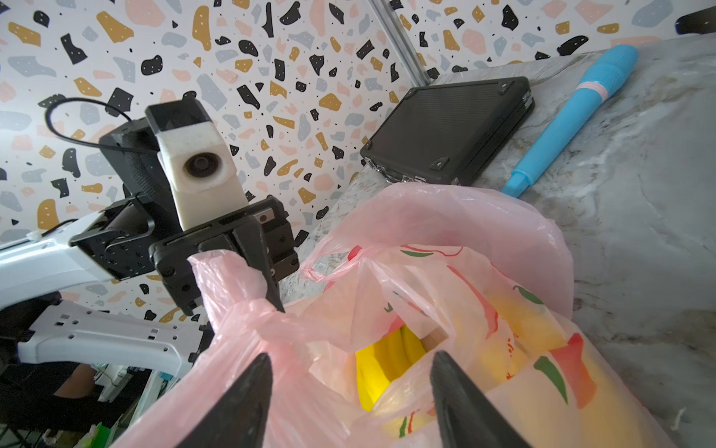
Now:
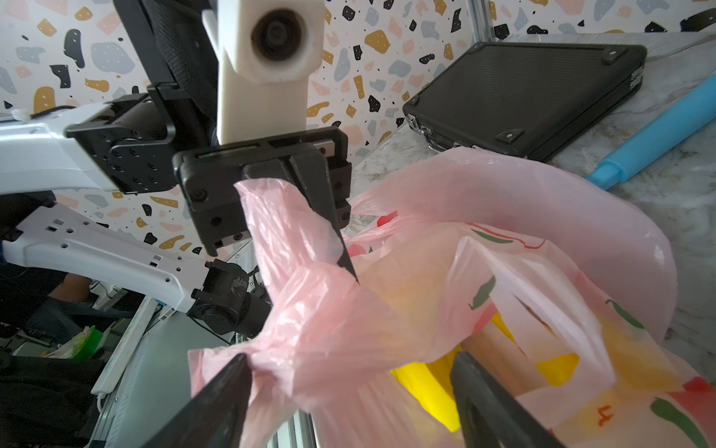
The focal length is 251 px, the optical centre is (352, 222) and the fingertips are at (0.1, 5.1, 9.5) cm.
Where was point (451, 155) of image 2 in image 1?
[388, 191]
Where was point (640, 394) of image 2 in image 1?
[534, 356]
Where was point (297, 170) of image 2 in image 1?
[237, 238]
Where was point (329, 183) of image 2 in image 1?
[262, 243]
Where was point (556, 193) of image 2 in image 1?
[472, 207]
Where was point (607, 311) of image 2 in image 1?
[514, 295]
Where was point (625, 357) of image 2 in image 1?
[529, 329]
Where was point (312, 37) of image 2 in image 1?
[225, 161]
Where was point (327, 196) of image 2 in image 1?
[261, 253]
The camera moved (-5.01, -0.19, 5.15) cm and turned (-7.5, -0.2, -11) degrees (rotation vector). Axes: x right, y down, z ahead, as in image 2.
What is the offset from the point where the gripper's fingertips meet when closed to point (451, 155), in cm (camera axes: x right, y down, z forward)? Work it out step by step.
Match in image 1: (388, 191)
Lens distortion: small
With the camera's turn undone = (388, 191) rotated by (7.5, 0.2, 11) degrees = (398, 165)
Parallax in x = 398 - 451 = -53 px
Pixels from centre = 398 - 352 = 46 px
Depth = (focal length * move right - pixels from centre * move ahead) / parallax = (251 * (-5.01) - 46 * 5.15) / (-53) = (-1257.51 - 236.9) / (-53) = -1494.41 / (-53) = 28.2 cm
Right of the camera ~ 11.2 cm
Down from the camera ~ -7.1 cm
Offset = (right, down, depth) - fingertips = (11.2, -7.1, 28.2) - (0.1, 5.1, 9.5) = (11.1, -12.2, 18.7) cm
If I closed now, would that point be between the fingertips? no
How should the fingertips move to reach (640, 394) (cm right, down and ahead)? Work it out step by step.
Match in image 1: (534, 356)
Lens distortion: small
With the camera's turn undone = (534, 356) rotated by (7.5, 0.2, 11) degrees = (499, 346)
Parallax in x = 499 - 640 = -141 px
Pixels from centre = 499 - 352 = 147 px
Depth = (focal length * move right - pixels from centre * move ahead) / parallax = (251 * (-5.01) - 147 * 5.15) / (-141) = (-1257.51 - 757.05) / (-141) = -2014.56 / (-141) = 14.3 cm
Right of the camera ~ 16.4 cm
Down from the camera ~ 9.2 cm
Offset = (right, down, depth) - fingertips = (16.4, 9.2, 14.3) - (0.1, 5.1, 9.5) = (16.3, 4.1, 4.8) cm
If I closed now, would that point be between the fingertips? no
